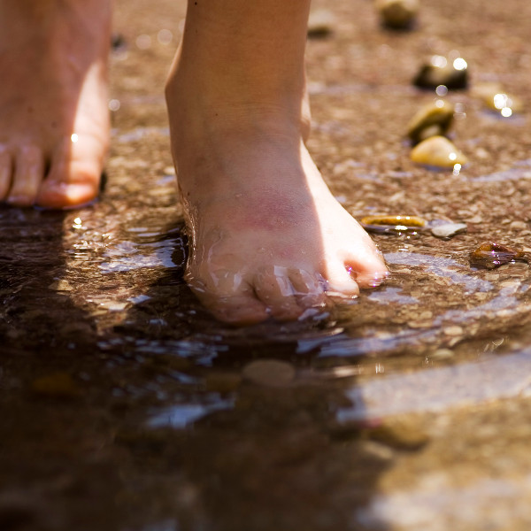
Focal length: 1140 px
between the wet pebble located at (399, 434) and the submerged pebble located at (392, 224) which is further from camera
The more distant is the submerged pebble.

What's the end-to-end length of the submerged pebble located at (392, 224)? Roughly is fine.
My estimate is 1 inch.

